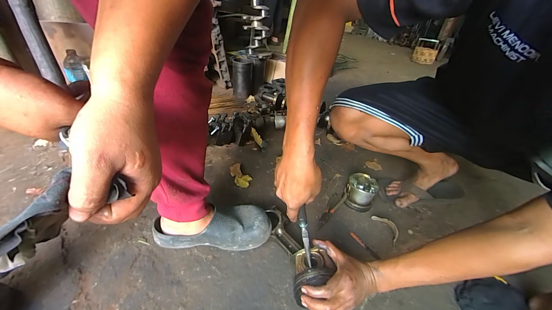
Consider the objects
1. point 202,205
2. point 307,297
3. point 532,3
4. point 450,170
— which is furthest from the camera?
point 450,170

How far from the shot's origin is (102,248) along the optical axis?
52.0cm

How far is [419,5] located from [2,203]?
0.982 metres

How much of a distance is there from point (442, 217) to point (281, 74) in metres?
1.230

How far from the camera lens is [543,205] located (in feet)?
1.031

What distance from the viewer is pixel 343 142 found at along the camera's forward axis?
1045 mm

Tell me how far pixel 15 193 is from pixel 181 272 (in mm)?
528

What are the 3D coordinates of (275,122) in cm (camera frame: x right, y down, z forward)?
(-0.4, -14.7, 103.4)

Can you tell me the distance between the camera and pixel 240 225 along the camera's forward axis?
1.770 ft

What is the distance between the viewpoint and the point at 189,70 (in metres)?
0.339

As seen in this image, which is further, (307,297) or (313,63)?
(307,297)

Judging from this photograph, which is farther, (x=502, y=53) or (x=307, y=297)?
(x=307, y=297)

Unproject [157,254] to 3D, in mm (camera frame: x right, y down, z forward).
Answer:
(-267, 224, 523)

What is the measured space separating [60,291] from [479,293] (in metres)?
0.850

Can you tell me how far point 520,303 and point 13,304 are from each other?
98.5cm

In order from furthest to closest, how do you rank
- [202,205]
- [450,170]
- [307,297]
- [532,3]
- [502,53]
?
[450,170] → [202,205] → [307,297] → [502,53] → [532,3]

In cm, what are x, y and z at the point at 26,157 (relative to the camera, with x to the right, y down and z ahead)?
(-79.7, 0.9, 74.0)

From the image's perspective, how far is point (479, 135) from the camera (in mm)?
493

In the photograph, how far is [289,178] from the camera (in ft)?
1.200

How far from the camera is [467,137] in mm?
526

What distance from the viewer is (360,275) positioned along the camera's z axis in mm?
432

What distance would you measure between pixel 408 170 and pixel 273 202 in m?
0.608

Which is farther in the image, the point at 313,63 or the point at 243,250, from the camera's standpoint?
the point at 243,250
